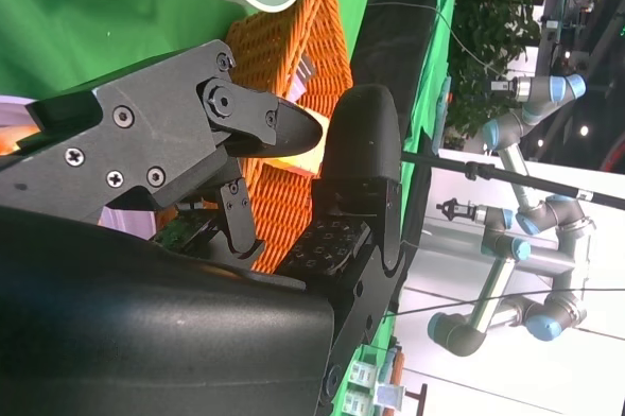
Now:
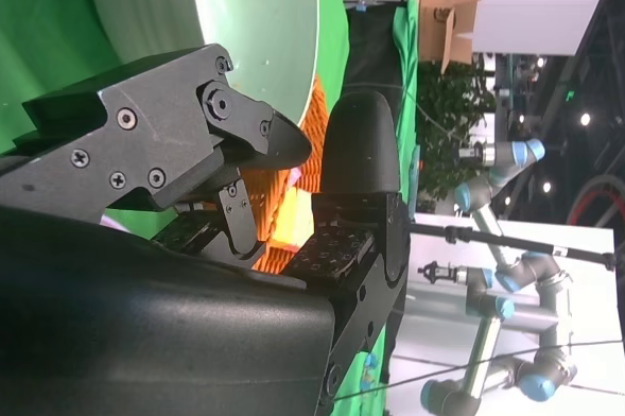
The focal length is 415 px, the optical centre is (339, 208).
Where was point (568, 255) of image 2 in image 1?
[593, 199]
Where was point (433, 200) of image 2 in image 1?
[462, 137]
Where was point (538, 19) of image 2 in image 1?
out of view
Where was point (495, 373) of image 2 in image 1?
[503, 310]
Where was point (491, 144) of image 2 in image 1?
[527, 78]
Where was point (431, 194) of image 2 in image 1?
[460, 131]
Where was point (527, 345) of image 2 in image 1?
[540, 286]
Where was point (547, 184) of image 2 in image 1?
[585, 126]
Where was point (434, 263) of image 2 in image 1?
[454, 200]
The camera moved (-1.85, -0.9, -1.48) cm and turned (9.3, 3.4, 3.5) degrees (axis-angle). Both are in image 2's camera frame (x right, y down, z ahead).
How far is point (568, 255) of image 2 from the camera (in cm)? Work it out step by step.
Same point in image 1: (593, 199)
Lens distortion: small
With the camera's turn undone = (593, 199) rotated by (-9.3, -3.4, -3.5) degrees = (563, 251)
Parallax in x = 563 - 568 = -5 px, too small to triangulate
Estimated depth ≈ 90.0 cm
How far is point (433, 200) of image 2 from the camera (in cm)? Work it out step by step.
Same point in image 1: (462, 137)
Lens distortion: small
With the camera's turn undone = (462, 137) rotated by (-9.3, -3.4, -3.5) degrees = (432, 199)
Parallax in x = 432 - 433 = -1 px, too small to triangulate
Estimated depth ≈ 440.0 cm
